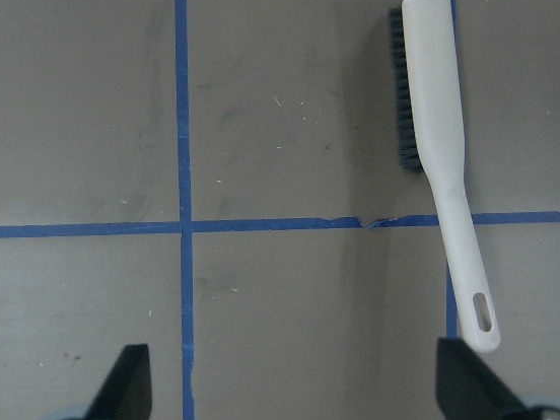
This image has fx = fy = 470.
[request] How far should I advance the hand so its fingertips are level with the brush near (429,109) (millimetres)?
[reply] 214
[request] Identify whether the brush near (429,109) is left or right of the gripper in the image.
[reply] right
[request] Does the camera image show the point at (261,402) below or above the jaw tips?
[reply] below
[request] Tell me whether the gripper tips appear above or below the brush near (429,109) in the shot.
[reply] below
